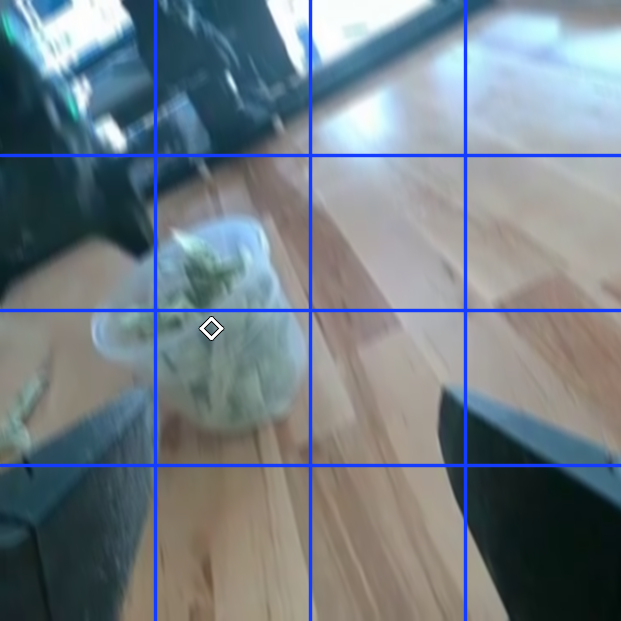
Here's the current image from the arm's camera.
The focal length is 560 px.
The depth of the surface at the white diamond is 26.0cm.
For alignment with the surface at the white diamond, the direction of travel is left.
